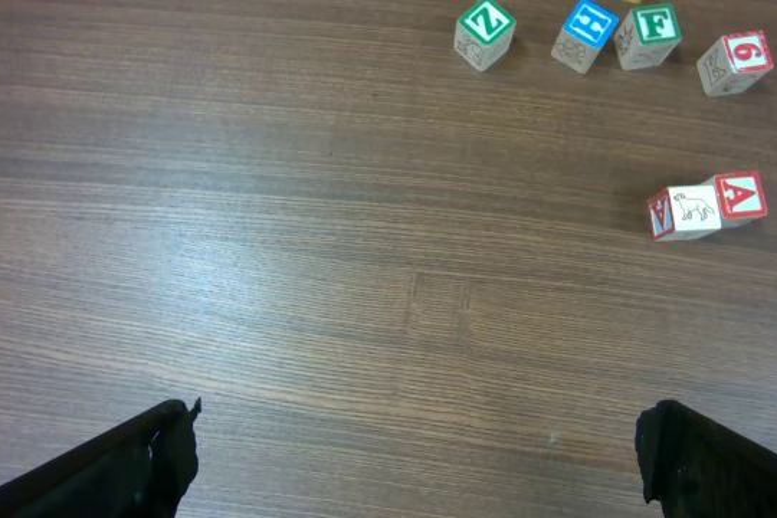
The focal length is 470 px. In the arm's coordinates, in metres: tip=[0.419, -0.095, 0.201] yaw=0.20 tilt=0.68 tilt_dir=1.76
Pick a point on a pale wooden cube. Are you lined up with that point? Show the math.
Pale wooden cube: pixel (685, 217)
Spot straight below the gripper: (422, 384)
Offset right in the image ≈ 0.162 m
Offset up in the image ≈ 0.103 m
Image right, in the arm's axes = (cos(yaw), sin(yaw)) = (cos(0.20), sin(0.20)) = (0.980, 0.199)
Image up, in the arm's axes = (-sin(yaw), cos(yaw)) = (-0.199, 0.980)
Move = offset right × image right + offset up × image up = 0.162 × (0.980, 0.199) + 0.103 × (-0.199, 0.980) = (0.138, 0.133) m
Goal = tip + move = (0.419, -0.095) + (0.138, 0.133) = (0.557, 0.038) m
Distance to move = √(0.138² + 0.133²) = 0.192 m
Lined up (within 0.02 m)? 0.192 ≥ 0.02, so no
